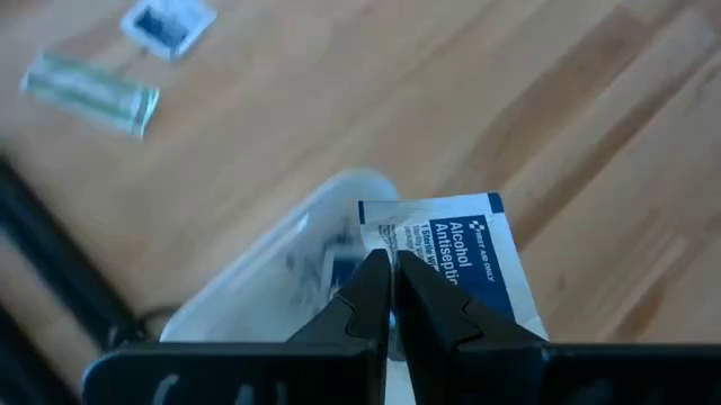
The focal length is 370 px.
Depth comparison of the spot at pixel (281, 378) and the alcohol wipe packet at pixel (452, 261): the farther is the alcohol wipe packet at pixel (452, 261).
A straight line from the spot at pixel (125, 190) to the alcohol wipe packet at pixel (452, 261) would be 24.1cm long.
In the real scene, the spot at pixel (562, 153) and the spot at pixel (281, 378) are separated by 31.0cm, point to point.
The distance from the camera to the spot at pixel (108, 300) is 22.9cm.
